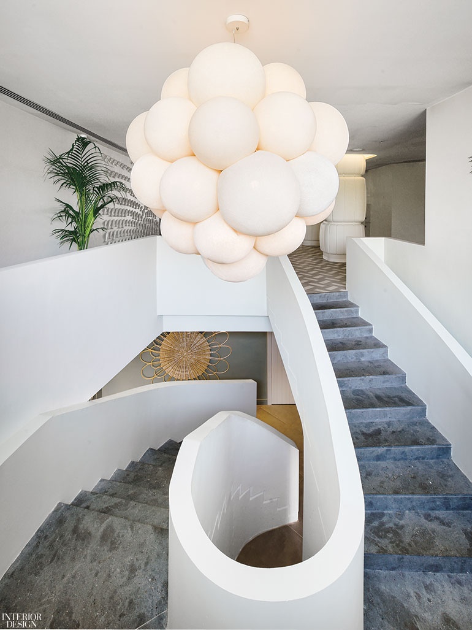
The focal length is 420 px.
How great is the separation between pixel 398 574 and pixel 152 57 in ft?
11.8

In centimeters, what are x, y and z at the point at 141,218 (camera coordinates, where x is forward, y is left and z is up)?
(681, 154, 156)

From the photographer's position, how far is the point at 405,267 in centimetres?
478

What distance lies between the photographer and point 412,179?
7738 millimetres

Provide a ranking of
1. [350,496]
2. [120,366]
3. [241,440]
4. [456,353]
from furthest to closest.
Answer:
[120,366], [241,440], [456,353], [350,496]

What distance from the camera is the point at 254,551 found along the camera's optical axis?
429 centimetres

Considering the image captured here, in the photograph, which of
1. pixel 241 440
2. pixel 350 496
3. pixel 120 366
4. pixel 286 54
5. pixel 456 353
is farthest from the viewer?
pixel 120 366

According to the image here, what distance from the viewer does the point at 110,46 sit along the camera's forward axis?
251cm

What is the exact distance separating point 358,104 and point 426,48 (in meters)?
1.28

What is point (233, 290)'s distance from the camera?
5.69m

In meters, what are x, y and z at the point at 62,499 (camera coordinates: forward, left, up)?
(3.14, 1.30, -1.38)

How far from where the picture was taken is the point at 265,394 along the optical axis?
9266 millimetres

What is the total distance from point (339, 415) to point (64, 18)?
2694 mm

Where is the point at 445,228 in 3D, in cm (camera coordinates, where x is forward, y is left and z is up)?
(392, -196, 81)

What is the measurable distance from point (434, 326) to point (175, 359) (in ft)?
19.3

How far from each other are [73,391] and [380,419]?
8.65ft

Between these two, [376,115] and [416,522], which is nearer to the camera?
[416,522]

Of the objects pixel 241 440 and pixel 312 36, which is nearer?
pixel 312 36

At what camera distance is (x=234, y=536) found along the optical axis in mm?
3824

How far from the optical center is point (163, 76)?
303 cm

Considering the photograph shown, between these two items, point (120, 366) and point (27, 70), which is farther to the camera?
point (120, 366)

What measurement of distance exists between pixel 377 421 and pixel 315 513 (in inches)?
40.8

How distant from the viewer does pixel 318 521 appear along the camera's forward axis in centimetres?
293
